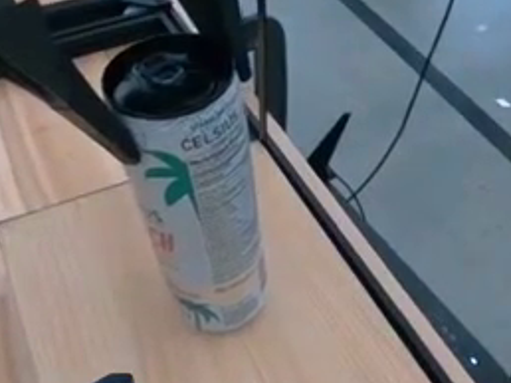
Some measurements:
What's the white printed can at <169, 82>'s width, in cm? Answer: 5.3 cm
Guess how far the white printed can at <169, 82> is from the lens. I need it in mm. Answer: 257 mm
